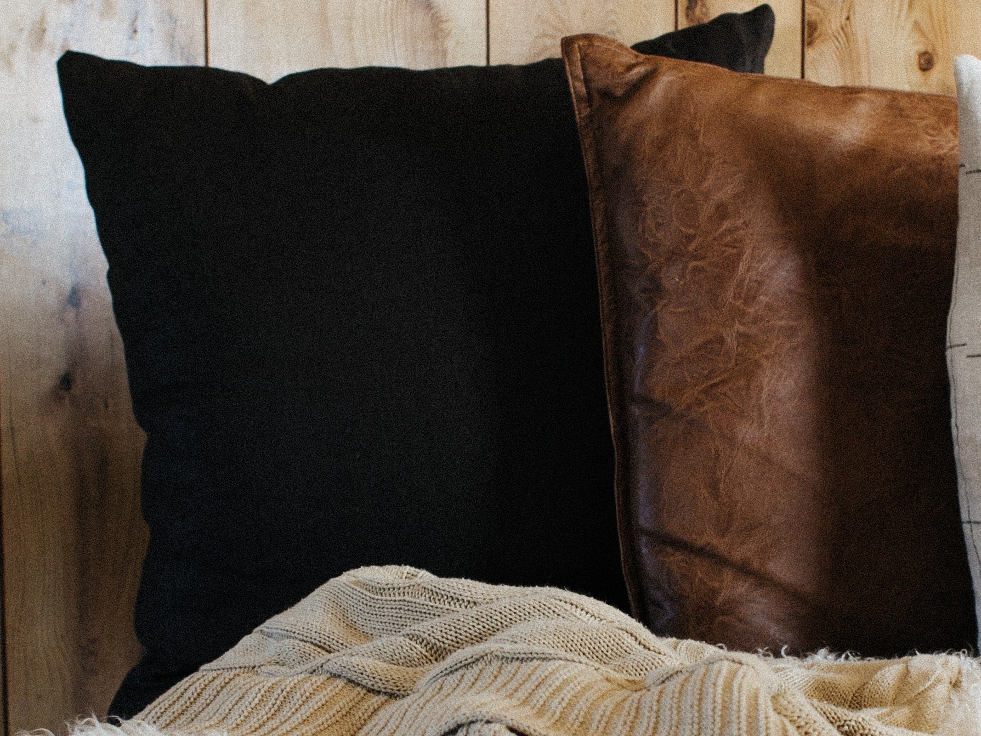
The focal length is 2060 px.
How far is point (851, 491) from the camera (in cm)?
155.2
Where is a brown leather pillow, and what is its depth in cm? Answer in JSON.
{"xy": [778, 352], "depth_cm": 156.2}
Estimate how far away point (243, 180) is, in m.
1.606
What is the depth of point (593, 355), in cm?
164.7
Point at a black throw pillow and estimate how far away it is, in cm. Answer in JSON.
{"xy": [356, 327], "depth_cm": 158.3}
